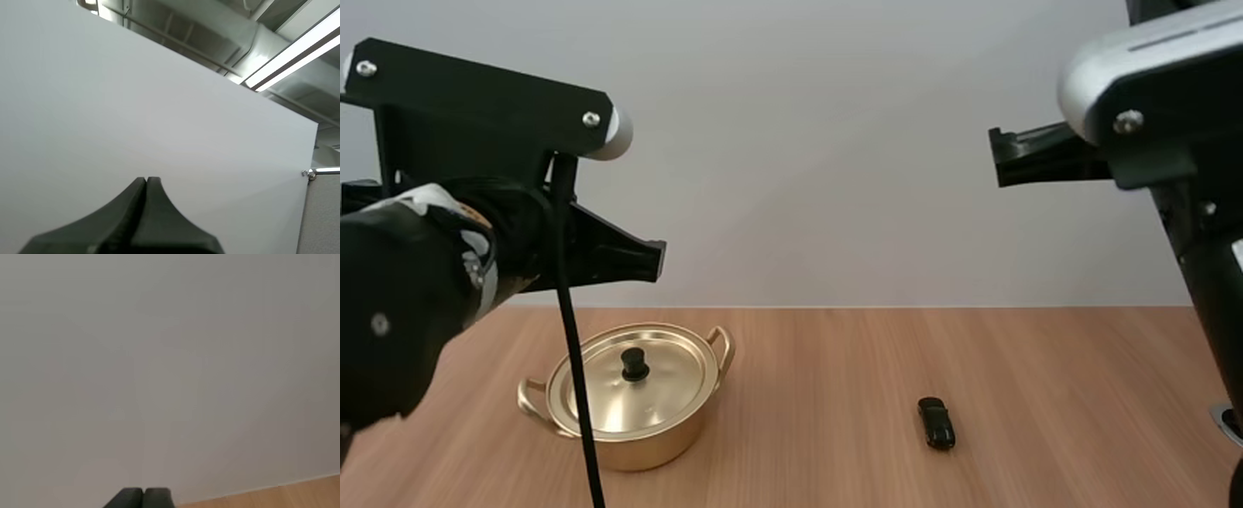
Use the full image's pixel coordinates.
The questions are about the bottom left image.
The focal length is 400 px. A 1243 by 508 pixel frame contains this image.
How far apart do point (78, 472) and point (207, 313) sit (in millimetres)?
248

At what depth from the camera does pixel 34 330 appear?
373mm

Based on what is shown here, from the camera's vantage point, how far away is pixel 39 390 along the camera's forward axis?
40.9 centimetres

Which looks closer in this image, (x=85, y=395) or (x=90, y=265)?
(x=90, y=265)

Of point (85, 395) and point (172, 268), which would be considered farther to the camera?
point (85, 395)

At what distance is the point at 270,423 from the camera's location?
44.0 centimetres

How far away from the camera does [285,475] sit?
1.583ft

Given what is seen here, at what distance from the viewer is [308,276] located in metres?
0.352

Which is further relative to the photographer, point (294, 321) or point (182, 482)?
point (182, 482)

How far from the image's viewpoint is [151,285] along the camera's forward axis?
0.352m

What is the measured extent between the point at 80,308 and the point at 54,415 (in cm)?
12.9

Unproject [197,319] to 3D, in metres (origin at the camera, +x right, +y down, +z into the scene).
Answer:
(0.026, -0.057, 0.371)

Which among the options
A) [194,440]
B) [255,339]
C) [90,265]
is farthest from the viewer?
[194,440]

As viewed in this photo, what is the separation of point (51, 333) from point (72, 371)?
4.5 centimetres

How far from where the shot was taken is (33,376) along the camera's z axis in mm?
400

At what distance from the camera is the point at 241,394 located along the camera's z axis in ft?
1.370

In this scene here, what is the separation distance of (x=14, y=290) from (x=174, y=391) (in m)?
0.176

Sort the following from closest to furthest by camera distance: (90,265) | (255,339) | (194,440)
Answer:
1. (90,265)
2. (255,339)
3. (194,440)

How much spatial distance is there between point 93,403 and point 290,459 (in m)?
0.243

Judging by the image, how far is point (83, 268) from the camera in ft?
1.125

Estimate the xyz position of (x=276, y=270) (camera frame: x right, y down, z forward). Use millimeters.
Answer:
(94, -97, 348)

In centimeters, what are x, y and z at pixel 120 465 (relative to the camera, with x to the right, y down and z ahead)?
(-5.9, 10.1, 46.9)

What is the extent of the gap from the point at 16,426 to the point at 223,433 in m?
0.228
